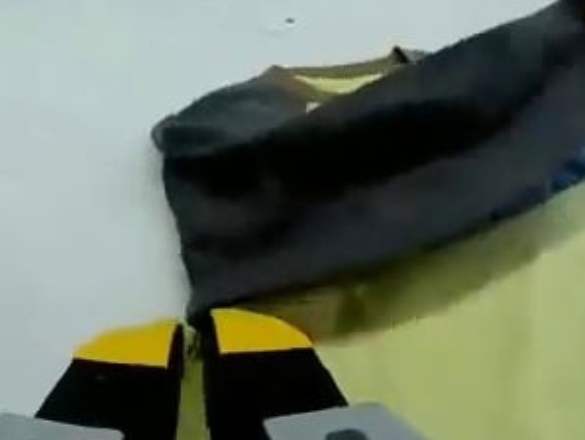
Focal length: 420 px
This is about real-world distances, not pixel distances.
* **distance between pixel (169, 181) and pixel (59, 191):** 61 millimetres
* **distance between pixel (338, 77) and pixel (417, 48):** 125 millimetres
* **distance between pixel (275, 334) and pixel (144, 317):** 74 millimetres
* **pixel (59, 191) depth (from camera):** 187 millimetres
* **pixel (417, 48) distance to camera:** 363 millimetres
* **pixel (338, 77) distance from viewpoint:** 293 millimetres
* **far object pixel (275, 334) vs pixel (144, 317):** Pixel (144, 317)
